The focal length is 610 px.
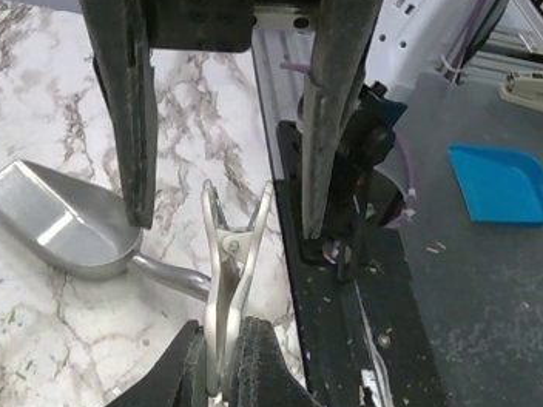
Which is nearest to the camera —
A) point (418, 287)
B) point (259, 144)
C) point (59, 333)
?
point (59, 333)

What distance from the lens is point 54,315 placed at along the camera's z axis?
459 mm

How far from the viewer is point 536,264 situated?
2.187 ft

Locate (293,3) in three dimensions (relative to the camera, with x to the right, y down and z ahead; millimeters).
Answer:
(8, -69, 219)

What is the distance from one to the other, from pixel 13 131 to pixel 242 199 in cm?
23.0

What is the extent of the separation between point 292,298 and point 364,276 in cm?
8.2

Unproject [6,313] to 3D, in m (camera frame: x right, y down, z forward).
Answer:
(-0.202, 0.084, 0.448)

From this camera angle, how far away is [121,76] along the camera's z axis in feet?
0.592

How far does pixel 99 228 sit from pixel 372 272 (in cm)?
26.0

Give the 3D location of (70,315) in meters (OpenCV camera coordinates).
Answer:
(-0.158, 0.088, 0.463)

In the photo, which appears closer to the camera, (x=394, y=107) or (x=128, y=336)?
(x=128, y=336)

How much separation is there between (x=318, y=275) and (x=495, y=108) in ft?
1.479

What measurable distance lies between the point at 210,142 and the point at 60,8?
0.281 metres

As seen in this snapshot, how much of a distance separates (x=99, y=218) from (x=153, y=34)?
329 mm

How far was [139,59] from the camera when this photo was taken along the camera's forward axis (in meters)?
0.185

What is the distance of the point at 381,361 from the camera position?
0.518 meters

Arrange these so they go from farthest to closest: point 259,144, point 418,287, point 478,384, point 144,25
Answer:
point 259,144
point 418,287
point 478,384
point 144,25

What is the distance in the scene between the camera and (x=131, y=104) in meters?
0.183

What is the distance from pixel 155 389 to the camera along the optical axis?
94 mm

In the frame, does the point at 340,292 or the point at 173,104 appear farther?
the point at 173,104

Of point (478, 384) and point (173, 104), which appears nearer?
point (478, 384)

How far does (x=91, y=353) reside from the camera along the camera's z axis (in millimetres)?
446

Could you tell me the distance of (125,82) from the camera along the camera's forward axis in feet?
0.593
